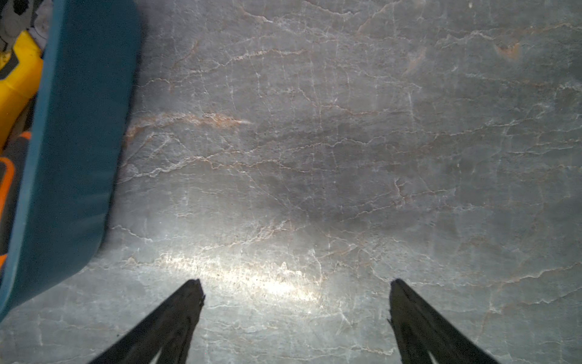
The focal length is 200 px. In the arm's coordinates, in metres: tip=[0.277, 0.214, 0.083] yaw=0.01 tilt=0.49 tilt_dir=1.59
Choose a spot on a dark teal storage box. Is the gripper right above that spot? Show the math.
Dark teal storage box: at (94, 38)
Spot straight below the gripper: (294, 245)
Error right in the image: about -0.117 m
Error up in the image: about 0.124 m
Image right, in the arm's axes = (cos(yaw), sin(yaw)) = (cos(0.01), sin(0.01)) = (1.000, 0.010)
Image up, in the arm's axes = (-sin(yaw), cos(yaw)) = (-0.010, 1.000)
Move = error right * image right + error up * image up = -0.117 * (1.000, 0.010) + 0.124 * (-0.010, 1.000) = (-0.118, 0.123) m
New position = tip + move = (0.277, 0.214) + (-0.118, 0.123) = (0.159, 0.337) m
Distance to move = sqrt((-0.118)^2 + 0.123^2) = 0.170 m
Lined up (within 0.02 m)? 0.170 >= 0.02, so no
